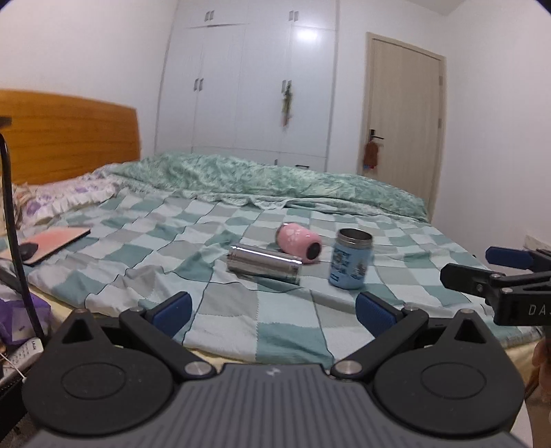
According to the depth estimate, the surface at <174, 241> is 25.9 inches from the camera.
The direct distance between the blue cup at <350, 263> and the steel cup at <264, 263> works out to 6.6 inches.
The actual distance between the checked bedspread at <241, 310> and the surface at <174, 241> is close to 14.2 inches.
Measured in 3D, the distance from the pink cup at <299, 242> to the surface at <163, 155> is 44.8 inches.
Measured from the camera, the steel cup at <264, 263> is 19.7 inches away.
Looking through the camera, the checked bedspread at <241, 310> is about 15.4 inches away.
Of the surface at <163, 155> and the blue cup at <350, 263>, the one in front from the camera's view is the blue cup at <350, 263>.
